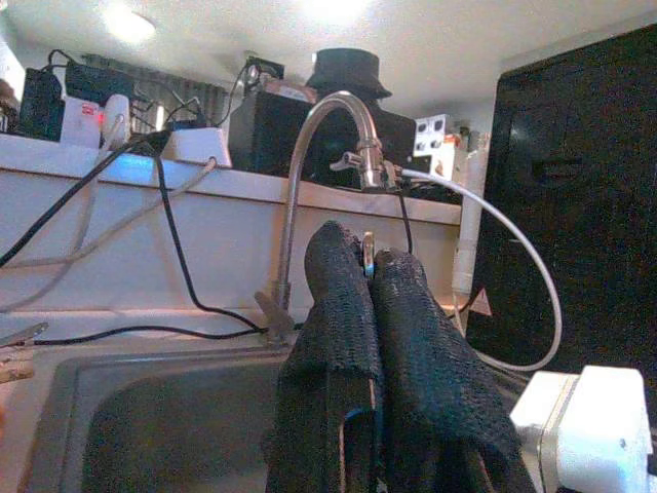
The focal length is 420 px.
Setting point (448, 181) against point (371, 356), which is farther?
point (448, 181)

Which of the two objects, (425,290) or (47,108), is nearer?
(425,290)

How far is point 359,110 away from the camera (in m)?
0.439

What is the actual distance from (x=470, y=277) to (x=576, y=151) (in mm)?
241

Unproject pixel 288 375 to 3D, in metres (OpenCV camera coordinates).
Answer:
(-0.007, 0.019, 0.063)

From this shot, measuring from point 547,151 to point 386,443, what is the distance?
61.6 centimetres

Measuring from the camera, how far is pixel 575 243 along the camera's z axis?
541mm

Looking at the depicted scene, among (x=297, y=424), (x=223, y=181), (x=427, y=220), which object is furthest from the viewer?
(x=427, y=220)

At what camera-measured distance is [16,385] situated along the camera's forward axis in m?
0.392

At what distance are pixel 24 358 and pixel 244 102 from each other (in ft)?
1.640

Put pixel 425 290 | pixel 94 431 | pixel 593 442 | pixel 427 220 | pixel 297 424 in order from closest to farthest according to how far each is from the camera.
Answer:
pixel 297 424
pixel 425 290
pixel 593 442
pixel 94 431
pixel 427 220

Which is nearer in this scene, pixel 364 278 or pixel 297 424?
pixel 297 424

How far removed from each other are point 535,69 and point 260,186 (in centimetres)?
43.1

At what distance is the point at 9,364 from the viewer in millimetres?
424

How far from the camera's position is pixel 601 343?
1.664 feet

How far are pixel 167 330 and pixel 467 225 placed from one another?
19.38 inches

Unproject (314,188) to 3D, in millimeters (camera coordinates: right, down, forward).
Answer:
(-28, -91, 619)

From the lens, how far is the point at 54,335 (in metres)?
0.487

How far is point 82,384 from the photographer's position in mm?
408

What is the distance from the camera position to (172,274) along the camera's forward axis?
55.1 centimetres

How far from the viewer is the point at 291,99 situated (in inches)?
27.07

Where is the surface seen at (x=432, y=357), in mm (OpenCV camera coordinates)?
(15, 17, 63)

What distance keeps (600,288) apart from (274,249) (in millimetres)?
435
